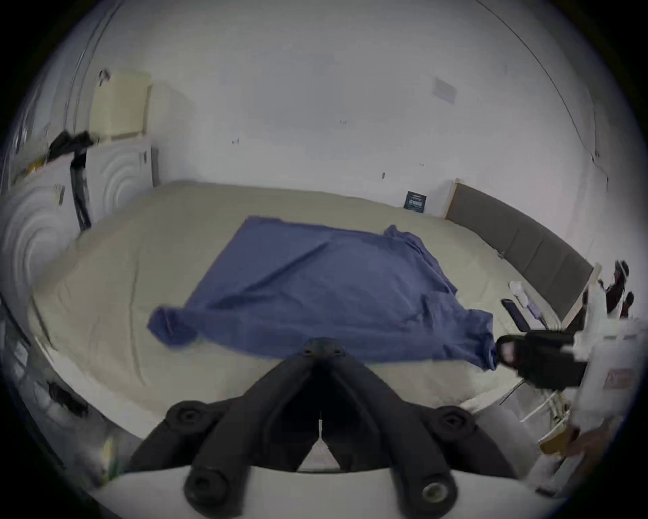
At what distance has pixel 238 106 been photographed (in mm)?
827

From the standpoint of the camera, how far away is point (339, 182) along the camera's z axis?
117.7 centimetres

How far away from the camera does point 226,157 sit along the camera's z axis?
99.7cm

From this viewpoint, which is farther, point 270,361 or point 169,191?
point 169,191

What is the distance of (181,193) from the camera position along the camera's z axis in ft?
2.437

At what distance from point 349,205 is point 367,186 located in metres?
0.373

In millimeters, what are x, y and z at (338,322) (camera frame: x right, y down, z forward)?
(23, 104, 310)

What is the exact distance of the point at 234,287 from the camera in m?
0.326

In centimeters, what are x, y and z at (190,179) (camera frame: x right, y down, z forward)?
(-91.1, -55.2, 101.9)

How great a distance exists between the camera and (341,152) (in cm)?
107.3

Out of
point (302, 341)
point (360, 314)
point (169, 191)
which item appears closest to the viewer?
point (302, 341)

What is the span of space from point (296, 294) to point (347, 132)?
3.574 ft

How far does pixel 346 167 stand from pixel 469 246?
2.822 ft

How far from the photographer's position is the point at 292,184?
45.29 inches

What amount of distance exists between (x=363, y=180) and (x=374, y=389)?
128.4 centimetres

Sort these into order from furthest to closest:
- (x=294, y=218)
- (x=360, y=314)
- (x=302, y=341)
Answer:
(x=294, y=218), (x=360, y=314), (x=302, y=341)

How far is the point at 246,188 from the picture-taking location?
3.152 feet

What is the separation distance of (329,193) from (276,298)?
0.953m

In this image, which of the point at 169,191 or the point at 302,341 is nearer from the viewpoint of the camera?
the point at 302,341

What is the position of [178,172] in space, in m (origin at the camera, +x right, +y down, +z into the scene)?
(-1.008, -0.604, 0.978)

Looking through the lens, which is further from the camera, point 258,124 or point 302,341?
point 258,124

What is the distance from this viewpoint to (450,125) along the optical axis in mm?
973

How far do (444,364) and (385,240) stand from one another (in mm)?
407
